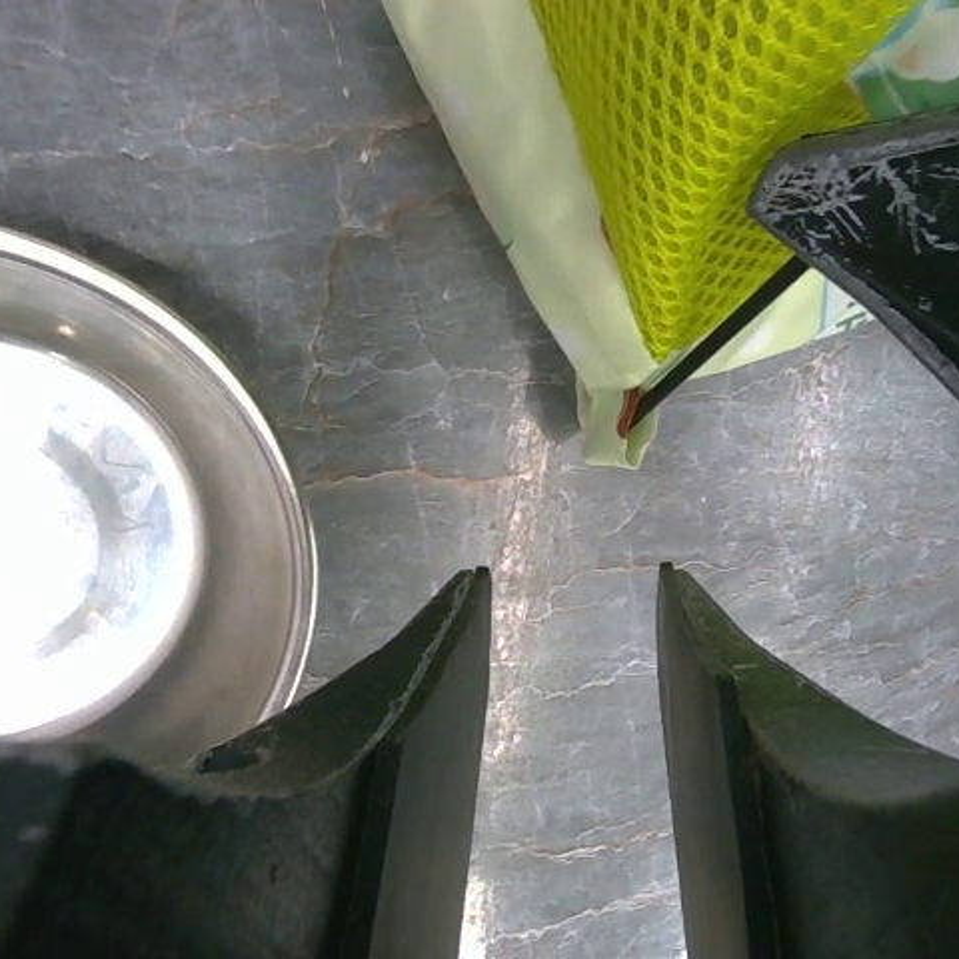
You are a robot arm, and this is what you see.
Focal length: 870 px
How far apart are the fingertips and the metal bowl at (18, 568)?
(A) 28.1 centimeters
(B) 13.6 centimeters
Answer:
B
